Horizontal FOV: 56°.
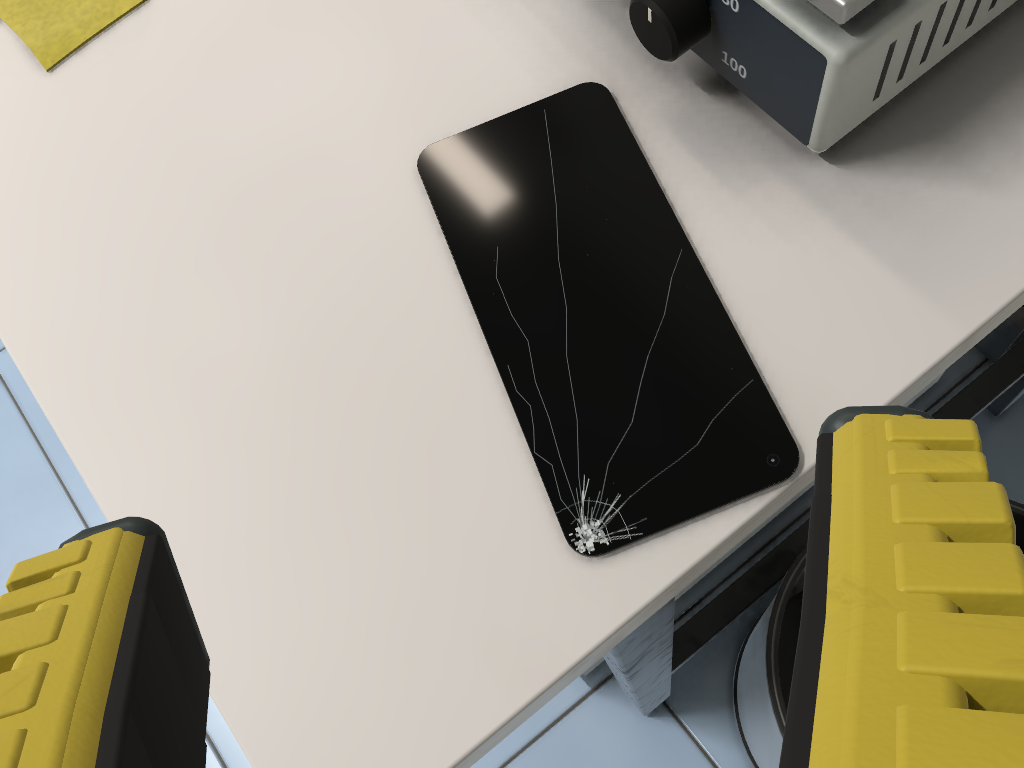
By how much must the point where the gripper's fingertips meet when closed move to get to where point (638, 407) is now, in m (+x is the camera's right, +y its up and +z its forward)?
(0.041, 0.018, 0.152)

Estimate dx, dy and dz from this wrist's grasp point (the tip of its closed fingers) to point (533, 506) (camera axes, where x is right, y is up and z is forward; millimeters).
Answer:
(9, -12, 148)

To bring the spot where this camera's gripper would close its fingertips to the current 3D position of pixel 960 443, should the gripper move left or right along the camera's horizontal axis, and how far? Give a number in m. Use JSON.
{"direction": "right", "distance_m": 0.057}

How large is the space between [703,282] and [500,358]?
0.069 metres

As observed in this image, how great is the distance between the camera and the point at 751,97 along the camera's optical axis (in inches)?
12.42

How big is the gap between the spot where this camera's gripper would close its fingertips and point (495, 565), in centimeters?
14.6

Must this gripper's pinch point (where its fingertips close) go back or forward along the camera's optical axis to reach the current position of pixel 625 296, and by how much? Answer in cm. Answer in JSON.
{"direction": "forward", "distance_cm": 16.6}

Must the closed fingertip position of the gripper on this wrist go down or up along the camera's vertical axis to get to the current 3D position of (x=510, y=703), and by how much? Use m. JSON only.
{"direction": "down", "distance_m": 0.064}

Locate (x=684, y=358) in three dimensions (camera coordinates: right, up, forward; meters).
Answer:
(0.053, 0.008, 0.294)

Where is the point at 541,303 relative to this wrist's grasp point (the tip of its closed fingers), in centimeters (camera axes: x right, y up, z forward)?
(1.2, 5.1, 17.0)

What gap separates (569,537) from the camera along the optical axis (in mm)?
279

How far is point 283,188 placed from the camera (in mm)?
343

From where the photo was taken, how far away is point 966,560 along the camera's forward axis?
91 millimetres

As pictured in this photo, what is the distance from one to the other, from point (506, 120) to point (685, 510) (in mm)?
152

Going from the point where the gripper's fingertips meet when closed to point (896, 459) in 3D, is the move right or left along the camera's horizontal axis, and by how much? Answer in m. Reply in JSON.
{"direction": "right", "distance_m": 0.048}

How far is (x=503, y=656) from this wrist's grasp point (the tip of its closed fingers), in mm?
143

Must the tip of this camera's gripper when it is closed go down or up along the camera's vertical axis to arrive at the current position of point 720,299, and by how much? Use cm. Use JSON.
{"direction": "up", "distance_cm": 5.2}

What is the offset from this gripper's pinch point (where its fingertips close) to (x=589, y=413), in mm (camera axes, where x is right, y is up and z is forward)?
(26, 16, 154)

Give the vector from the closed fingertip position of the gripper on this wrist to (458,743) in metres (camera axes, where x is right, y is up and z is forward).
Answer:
(-0.012, -0.075, 0.126)

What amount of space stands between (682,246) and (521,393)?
0.071 metres
